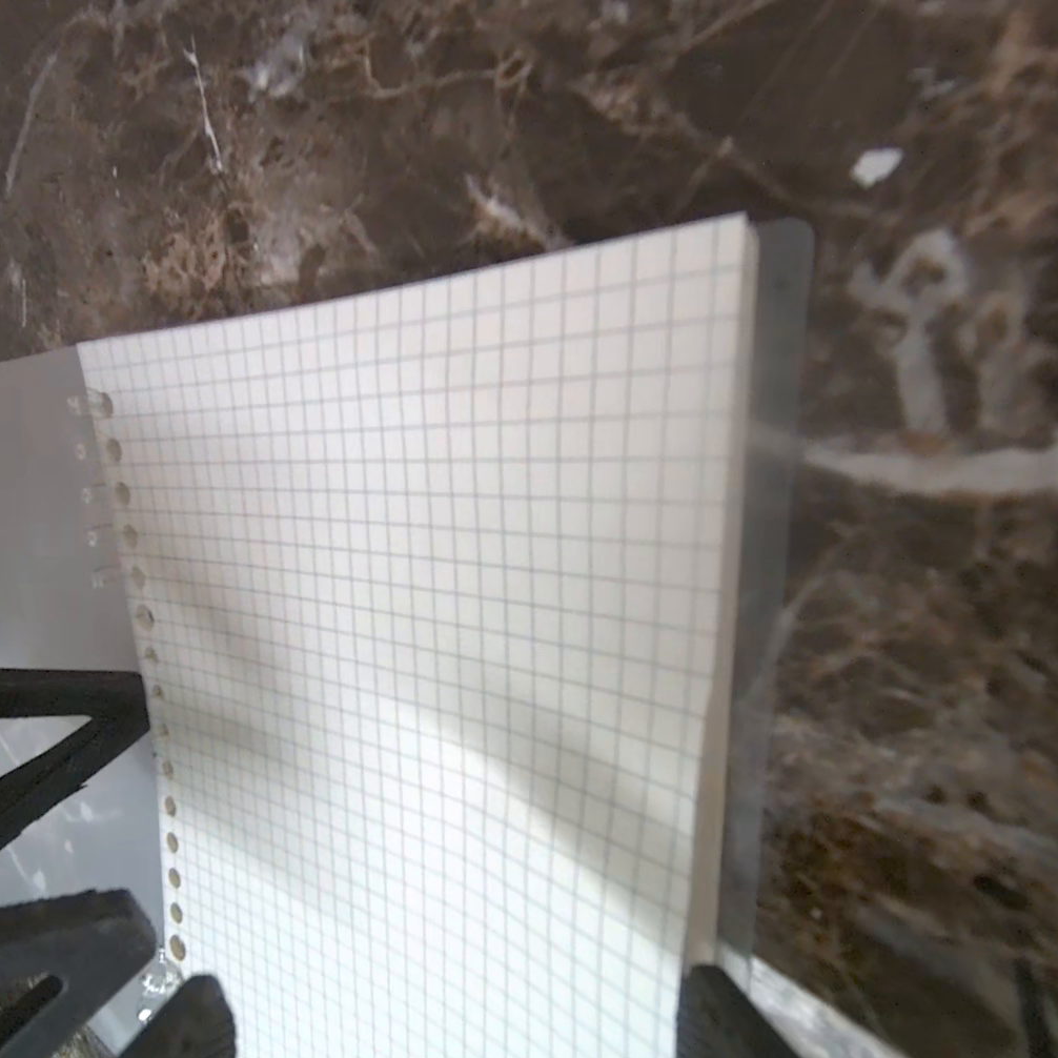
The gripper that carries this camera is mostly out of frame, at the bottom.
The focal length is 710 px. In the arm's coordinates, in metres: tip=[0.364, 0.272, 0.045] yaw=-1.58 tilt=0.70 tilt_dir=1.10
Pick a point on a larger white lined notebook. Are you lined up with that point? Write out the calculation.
Larger white lined notebook: at (428, 480)
Where the gripper would land, going straight down: (559, 908)
Offset right in the picture ≈ -0.028 m
Offset up in the picture ≈ 0.066 m
Picture right, in the arm's axes = (cos(yaw), sin(yaw)) = (cos(-1.58), sin(-1.58)) = (-0.009, -1.000)
Picture up, in the arm's axes = (-sin(yaw), cos(yaw)) = (1.000, -0.009)
Move = offset right · picture right + offset up · picture up = -0.028 · (-0.009, -1.000) + 0.066 · (1.000, -0.009) = (0.066, 0.027) m
Target = tip + move = (0.364, 0.272) + (0.066, 0.027) = (0.430, 0.299) m
Length of the move = √(0.066² + 0.027²) = 0.071 m
Lined up (within 0.02 m)? 0.071 ≥ 0.02, so no
